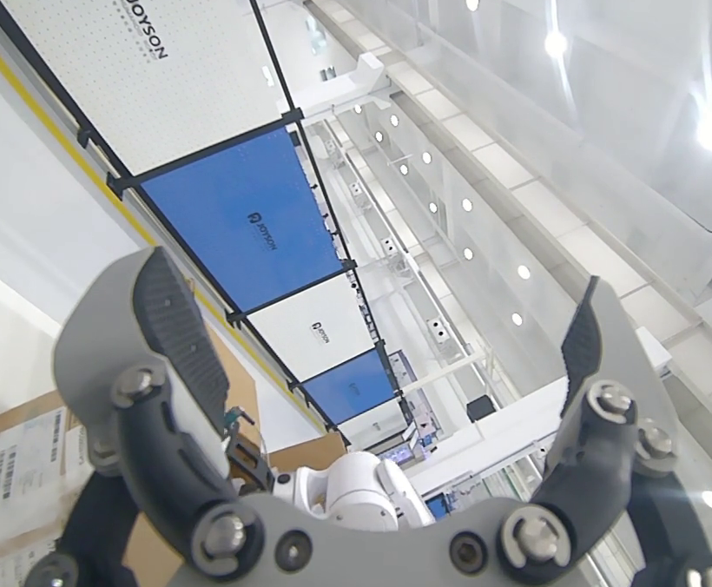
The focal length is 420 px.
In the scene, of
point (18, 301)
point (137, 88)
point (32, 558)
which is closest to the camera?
point (32, 558)

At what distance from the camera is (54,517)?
12.96 inches

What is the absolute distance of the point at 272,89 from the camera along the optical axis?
2.36 m

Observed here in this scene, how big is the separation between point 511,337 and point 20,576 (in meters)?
6.84

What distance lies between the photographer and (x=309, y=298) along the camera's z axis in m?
3.62

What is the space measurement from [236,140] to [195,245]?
84.6 centimetres

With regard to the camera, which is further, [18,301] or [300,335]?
[300,335]

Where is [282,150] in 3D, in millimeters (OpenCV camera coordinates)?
(-460, -901, 2571)

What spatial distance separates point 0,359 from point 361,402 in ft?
16.13

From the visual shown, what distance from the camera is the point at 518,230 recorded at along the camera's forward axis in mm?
6461

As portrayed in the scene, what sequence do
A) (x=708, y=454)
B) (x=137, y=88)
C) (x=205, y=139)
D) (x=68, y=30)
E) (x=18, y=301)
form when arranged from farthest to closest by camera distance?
(x=708, y=454), (x=205, y=139), (x=137, y=88), (x=68, y=30), (x=18, y=301)

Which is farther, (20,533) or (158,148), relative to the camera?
(158,148)

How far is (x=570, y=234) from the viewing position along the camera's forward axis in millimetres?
5905

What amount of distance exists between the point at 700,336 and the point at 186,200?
607.8 centimetres

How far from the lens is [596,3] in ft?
13.97

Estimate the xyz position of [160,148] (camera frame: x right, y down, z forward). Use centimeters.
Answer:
(-112.4, -83.4, 235.0)

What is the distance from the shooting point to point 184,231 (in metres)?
2.80

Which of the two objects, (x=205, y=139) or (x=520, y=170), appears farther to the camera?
(x=520, y=170)

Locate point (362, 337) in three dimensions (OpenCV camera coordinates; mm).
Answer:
(76, 441, 4273)

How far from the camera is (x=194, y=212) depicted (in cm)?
272.3

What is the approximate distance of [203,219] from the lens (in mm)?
2780

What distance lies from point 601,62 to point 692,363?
3.91 meters

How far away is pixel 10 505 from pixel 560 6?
6.36 metres
